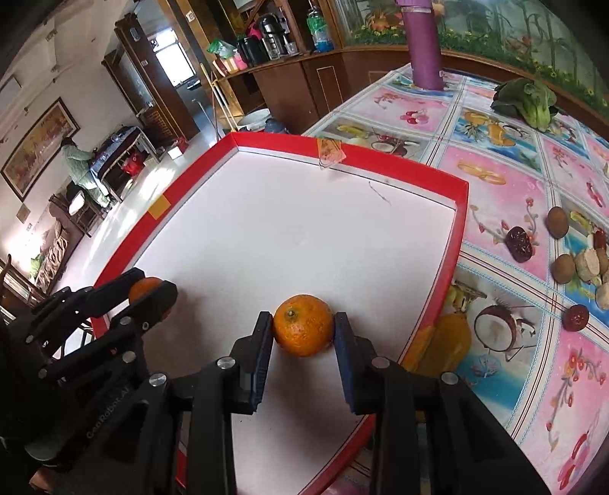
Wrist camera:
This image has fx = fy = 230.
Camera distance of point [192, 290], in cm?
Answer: 16.7 cm.
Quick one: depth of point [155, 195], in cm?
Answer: 212.6 cm.
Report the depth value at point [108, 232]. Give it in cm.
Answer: 218.5 cm.
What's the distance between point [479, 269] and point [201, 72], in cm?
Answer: 221.7 cm.
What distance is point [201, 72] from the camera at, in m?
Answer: 1.379 m.
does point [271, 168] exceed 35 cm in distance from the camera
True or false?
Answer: False.
